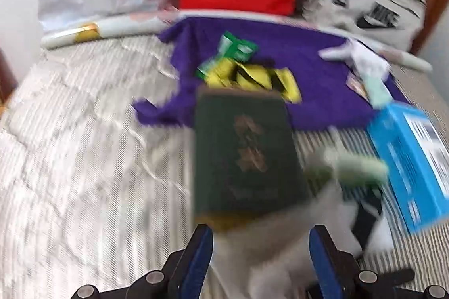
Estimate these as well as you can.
Input: I need the pale green pack at the dark green box at pixel <245, 154>. Do I move it left or right in the picture? Format: JSON
Output: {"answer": "left"}
Input: Is the dark green box at pixel <245, 154> too wide to fit between gripper fingers opened all the way to 3 cm? Format: JSON
Output: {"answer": true}
